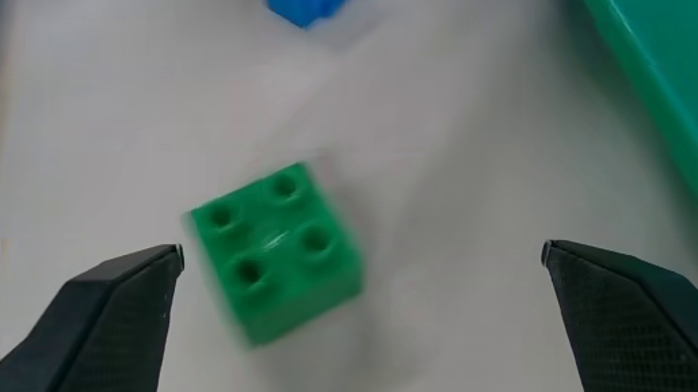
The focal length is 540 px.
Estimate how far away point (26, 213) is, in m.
0.169
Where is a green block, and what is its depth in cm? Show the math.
Position in the image: (283, 257)
Opposite edges: (247, 186), (312, 317)
Size in pixels = sqrt((312 - 247)**2 + (317 - 186)**2) = 146 px
Real size ~ 3.9 cm
Depth = focal length * real size / size in pixels = 540 * 3.9 / 146 = 14.4 cm
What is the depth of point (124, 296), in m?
0.076
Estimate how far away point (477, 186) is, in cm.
16.5
